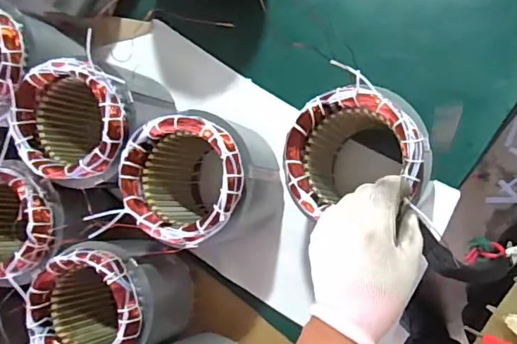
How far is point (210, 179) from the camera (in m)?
0.543
